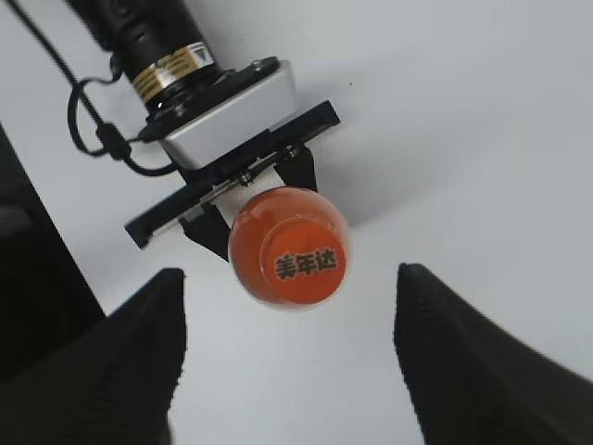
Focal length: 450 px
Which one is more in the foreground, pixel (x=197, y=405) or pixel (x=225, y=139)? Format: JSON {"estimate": "pixel (x=225, y=139)"}
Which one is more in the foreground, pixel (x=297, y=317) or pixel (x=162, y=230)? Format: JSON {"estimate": "pixel (x=162, y=230)"}
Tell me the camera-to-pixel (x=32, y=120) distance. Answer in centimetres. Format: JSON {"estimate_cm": 37.4}
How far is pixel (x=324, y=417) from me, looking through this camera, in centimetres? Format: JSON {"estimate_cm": 39.8}
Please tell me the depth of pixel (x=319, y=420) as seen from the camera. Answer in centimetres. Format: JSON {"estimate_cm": 39.7}
